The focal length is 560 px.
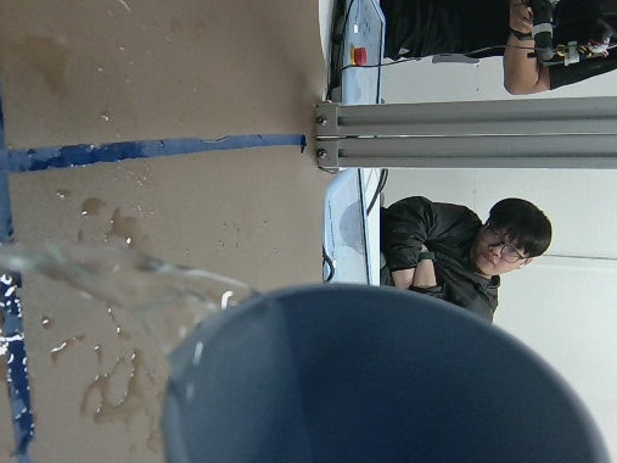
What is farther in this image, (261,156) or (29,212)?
(261,156)

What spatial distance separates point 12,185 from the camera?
233mm

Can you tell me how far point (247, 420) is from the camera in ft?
0.47

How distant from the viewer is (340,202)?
90.3cm

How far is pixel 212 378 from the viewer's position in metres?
0.14

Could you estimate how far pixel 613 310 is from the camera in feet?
7.60

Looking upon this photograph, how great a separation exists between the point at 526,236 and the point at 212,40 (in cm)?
147.7

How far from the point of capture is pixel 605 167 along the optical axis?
1.582 feet

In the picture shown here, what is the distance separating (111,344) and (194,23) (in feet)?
0.67

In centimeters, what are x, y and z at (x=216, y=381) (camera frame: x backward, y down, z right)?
(-13.6, 3.6, -2.2)

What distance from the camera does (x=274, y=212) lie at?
49.2 centimetres

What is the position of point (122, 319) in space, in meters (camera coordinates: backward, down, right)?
(-0.306, 0.048, -0.102)

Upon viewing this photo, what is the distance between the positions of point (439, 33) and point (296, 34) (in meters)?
1.08

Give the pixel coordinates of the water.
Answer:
(119, 275)

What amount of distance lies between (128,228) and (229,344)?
0.19 meters

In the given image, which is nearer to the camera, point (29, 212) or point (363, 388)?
point (363, 388)

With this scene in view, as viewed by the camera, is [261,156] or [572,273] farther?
[572,273]

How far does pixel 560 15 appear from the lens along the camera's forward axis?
4.102ft
